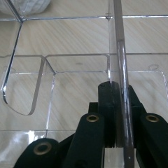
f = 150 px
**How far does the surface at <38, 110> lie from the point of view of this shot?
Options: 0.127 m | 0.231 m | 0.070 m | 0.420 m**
0.231 m

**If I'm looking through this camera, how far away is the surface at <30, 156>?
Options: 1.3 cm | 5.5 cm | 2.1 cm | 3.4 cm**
5.5 cm

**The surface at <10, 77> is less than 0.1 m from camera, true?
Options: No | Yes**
No

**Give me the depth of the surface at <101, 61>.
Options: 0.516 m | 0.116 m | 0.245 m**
0.245 m

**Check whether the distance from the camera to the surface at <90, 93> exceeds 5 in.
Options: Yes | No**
Yes

